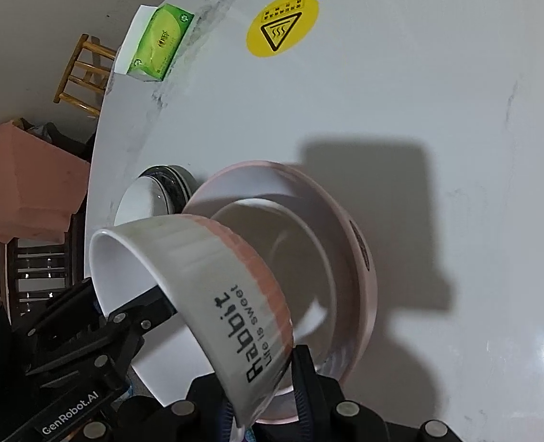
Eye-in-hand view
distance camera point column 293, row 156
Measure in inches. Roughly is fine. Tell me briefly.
I'd say 10 inches.
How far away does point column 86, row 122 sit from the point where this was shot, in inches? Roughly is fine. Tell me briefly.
78 inches, roughly.
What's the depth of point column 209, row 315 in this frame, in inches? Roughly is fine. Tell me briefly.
The camera is 3 inches from point column 209, row 315.
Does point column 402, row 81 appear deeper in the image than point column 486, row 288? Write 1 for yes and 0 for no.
1
